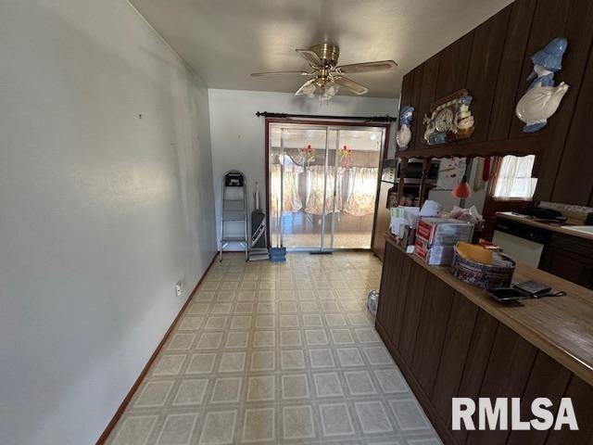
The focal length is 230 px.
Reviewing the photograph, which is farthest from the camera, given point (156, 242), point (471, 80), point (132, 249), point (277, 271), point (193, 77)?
point (277, 271)

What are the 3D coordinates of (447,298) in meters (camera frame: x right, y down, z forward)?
(0.83, 0.42, 1.29)

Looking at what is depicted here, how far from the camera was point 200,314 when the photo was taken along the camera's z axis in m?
2.28

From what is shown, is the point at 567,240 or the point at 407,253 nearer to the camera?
the point at 407,253

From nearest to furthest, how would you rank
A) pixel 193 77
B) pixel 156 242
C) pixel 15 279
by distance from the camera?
pixel 15 279 → pixel 156 242 → pixel 193 77

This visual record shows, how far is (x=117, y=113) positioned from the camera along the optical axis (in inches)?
51.8

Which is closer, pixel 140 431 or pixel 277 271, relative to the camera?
pixel 140 431

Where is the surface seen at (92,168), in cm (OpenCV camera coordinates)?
(-99, -26, 113)

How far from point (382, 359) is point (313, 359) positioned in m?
0.54

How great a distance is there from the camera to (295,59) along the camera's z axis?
88.3 inches

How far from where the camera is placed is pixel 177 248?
7.09ft

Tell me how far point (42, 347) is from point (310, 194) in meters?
3.36

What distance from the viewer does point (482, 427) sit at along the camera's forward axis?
1013 millimetres

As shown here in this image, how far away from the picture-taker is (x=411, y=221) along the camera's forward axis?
1.61 meters

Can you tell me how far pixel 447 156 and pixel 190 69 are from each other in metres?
2.63

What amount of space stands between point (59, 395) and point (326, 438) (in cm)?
128

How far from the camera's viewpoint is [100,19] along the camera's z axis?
120 cm

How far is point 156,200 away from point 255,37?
1.49 metres

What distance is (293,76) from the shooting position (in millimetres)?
2666

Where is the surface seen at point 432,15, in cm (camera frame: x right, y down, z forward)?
(88, -135, 151)

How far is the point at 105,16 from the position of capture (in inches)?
48.6

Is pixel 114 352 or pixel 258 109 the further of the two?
pixel 258 109

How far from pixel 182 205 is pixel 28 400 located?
1.66 m
